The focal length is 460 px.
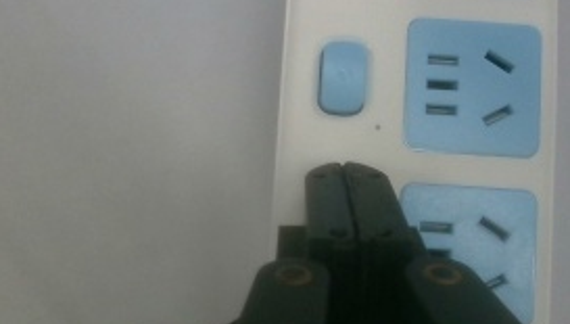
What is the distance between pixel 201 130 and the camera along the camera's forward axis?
0.15 metres

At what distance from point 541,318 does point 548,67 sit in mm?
63

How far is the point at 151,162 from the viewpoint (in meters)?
0.15

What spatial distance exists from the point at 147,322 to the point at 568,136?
0.15 metres

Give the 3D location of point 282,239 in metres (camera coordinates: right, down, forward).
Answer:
(0.000, 0.015, 0.088)

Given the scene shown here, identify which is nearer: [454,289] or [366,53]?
[454,289]

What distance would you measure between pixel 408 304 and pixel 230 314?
0.08m

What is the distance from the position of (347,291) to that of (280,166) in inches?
1.72

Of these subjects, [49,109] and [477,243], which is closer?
[477,243]

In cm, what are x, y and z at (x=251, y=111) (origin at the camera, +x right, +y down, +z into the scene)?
(-1.1, -1.6, 14.6)

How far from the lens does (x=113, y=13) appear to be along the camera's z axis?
150 millimetres

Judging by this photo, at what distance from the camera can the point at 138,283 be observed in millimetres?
143

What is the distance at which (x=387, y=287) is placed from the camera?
0.252ft

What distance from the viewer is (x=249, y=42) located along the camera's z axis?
148 mm

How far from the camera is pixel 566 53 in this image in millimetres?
143

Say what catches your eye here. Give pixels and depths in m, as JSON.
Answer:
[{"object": "white power strip", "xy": [383, 55], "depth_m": 0.116}]

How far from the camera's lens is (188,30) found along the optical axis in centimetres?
14.9

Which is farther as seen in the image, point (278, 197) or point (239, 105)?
point (239, 105)
